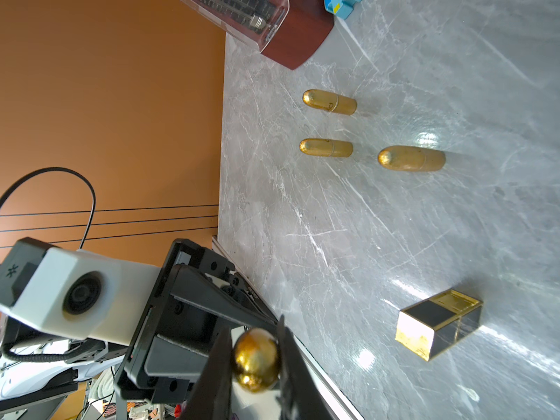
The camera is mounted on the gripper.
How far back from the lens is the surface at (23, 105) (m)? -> 0.463
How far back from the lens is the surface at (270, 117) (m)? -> 0.452
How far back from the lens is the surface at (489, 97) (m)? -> 0.197
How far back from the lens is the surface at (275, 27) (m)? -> 0.310
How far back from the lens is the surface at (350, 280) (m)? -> 0.315
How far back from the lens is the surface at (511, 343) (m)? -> 0.196
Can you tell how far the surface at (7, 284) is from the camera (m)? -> 0.094
